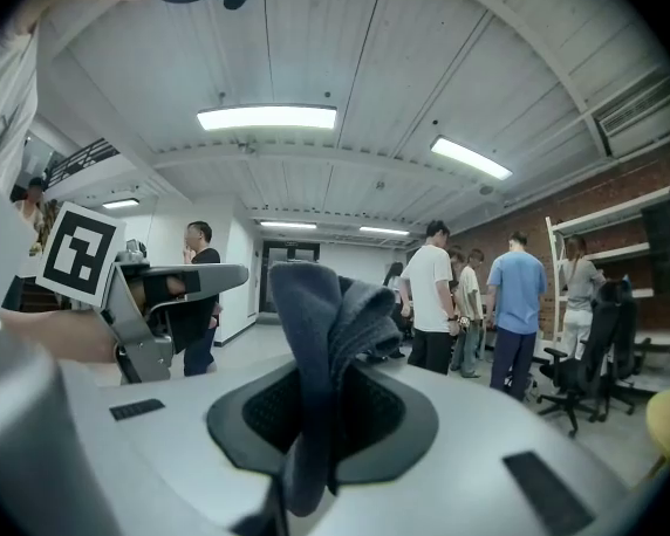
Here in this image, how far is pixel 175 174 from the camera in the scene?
2.21 meters

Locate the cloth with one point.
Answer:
[318, 323]

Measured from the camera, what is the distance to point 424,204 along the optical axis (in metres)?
3.49

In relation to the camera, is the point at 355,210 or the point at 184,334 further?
the point at 355,210

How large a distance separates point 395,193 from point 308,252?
10.180 feet

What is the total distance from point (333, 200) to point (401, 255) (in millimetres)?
3128

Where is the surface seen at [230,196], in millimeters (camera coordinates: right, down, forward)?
(-2098, -1462, 3054)

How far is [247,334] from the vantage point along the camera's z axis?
380.5 centimetres

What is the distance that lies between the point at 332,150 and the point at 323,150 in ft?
0.35

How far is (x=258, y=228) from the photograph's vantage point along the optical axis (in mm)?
4802

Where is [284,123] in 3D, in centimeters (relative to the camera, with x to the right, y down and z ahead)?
(-42.5, -125.7, 123.0)

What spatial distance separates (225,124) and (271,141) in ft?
2.74

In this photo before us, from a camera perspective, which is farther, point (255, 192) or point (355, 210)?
point (355, 210)

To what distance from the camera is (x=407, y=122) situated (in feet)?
5.09

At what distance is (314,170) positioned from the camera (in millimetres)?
2544

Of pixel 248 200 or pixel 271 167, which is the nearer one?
pixel 271 167

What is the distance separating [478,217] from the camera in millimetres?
3237

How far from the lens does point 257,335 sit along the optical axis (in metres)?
3.80
